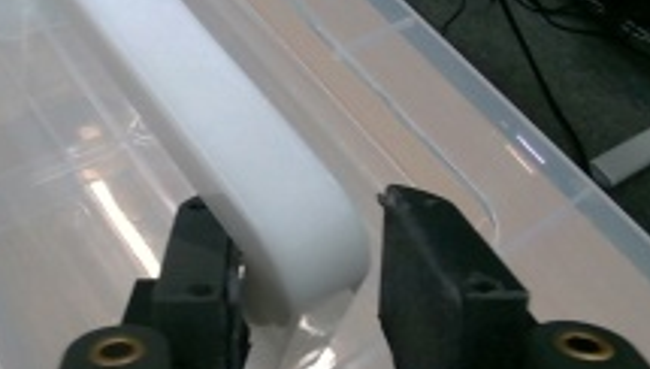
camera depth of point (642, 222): 54.2 inches
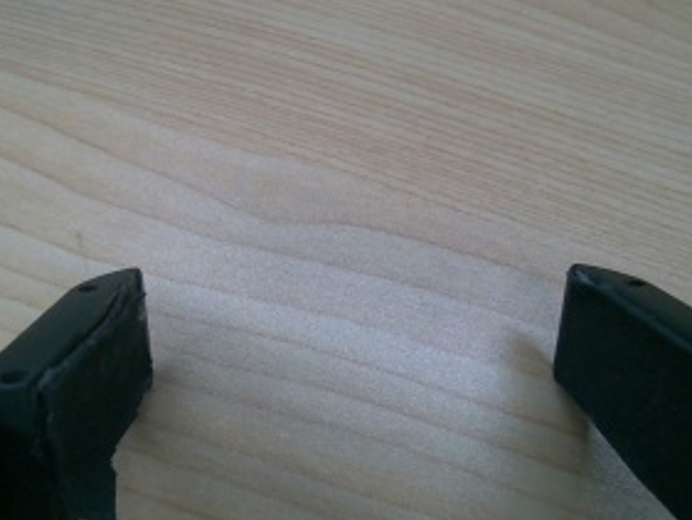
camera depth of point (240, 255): 4.5 inches
